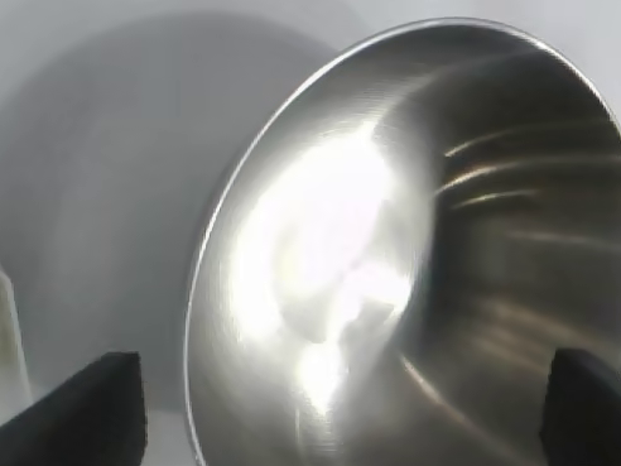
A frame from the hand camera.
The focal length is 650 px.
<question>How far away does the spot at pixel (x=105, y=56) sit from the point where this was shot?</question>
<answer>257 millimeters</answer>
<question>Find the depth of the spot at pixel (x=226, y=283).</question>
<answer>288 millimeters</answer>
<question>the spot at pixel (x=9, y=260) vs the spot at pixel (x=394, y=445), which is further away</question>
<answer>the spot at pixel (x=394, y=445)</answer>
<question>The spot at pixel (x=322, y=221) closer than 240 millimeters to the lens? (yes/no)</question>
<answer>no</answer>
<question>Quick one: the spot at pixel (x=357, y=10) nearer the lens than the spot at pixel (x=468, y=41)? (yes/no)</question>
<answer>no</answer>
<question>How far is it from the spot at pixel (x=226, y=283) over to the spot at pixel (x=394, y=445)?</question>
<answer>110 millimeters</answer>
